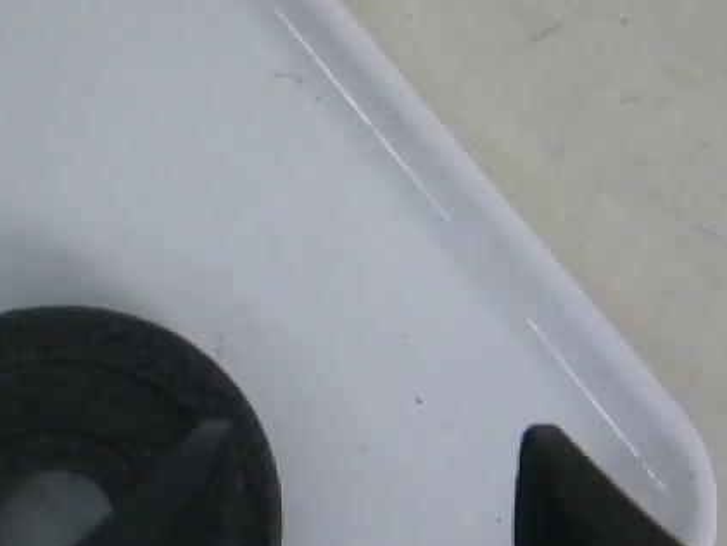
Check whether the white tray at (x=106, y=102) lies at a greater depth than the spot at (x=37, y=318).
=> Yes.
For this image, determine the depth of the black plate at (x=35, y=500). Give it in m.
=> I'd say 0.185 meters.
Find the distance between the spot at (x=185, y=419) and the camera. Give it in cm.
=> Around 18.5 centimeters.
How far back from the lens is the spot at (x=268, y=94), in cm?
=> 22.3 centimeters.
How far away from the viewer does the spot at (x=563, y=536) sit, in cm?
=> Somewhere near 9.1 centimeters.
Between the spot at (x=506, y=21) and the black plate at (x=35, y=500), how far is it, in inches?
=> roughly 6.9 inches
